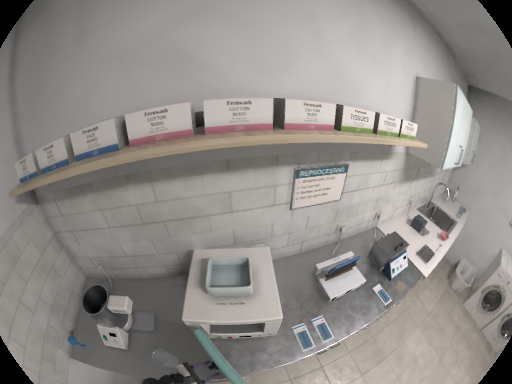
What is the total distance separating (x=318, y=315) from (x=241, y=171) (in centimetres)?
76.7

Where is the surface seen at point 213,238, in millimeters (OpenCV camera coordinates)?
(-201, 220, 803)

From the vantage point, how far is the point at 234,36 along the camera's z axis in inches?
16.50

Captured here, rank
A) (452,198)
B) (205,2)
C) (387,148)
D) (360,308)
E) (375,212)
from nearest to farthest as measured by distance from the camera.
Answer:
(205,2) < (360,308) < (387,148) < (375,212) < (452,198)

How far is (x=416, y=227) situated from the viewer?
1.085m

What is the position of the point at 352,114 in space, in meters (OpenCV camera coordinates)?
(0.323, -0.260, 0.493)

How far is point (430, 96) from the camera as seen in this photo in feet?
1.915

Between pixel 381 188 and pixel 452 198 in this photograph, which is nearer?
pixel 381 188

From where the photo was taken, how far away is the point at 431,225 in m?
1.125

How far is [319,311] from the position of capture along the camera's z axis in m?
0.694

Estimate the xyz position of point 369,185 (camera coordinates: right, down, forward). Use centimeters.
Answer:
(69.9, -4.0, 93.6)

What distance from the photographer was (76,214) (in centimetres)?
52.9

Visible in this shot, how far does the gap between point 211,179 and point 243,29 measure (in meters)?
0.564

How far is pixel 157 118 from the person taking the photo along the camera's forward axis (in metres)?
0.364

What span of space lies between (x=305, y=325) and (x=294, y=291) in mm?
203

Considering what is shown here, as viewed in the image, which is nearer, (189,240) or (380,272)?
(189,240)

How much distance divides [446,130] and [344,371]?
197.3cm

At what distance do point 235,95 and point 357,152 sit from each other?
650 mm

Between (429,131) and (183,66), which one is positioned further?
(429,131)

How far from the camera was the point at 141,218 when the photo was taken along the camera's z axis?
649 millimetres

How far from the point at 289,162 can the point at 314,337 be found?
79.9 cm

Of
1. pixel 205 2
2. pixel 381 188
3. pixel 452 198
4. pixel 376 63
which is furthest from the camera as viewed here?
pixel 452 198

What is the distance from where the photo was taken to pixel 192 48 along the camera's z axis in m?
0.408
